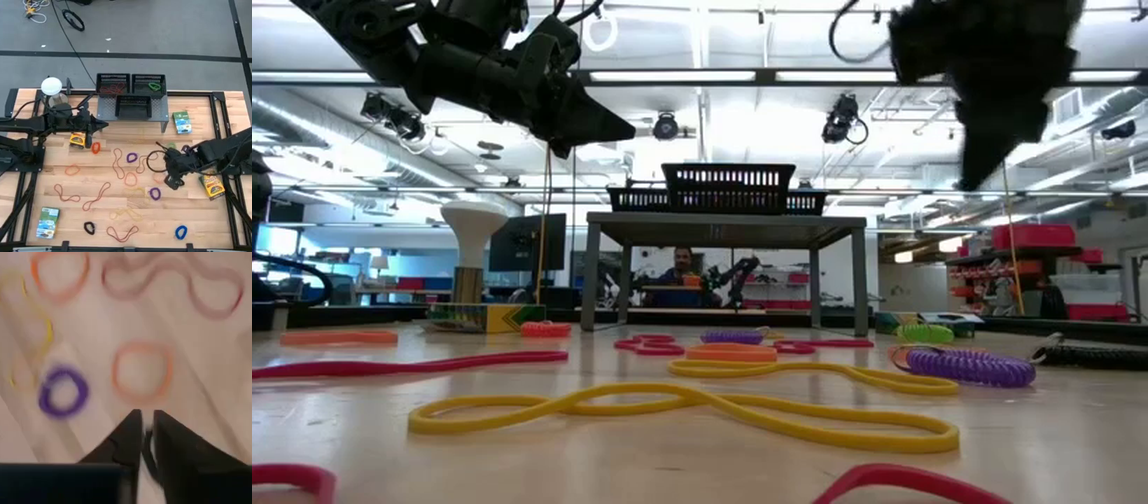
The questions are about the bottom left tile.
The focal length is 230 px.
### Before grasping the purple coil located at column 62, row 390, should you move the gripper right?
no

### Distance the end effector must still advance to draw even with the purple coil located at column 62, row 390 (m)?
around 0.115 metres

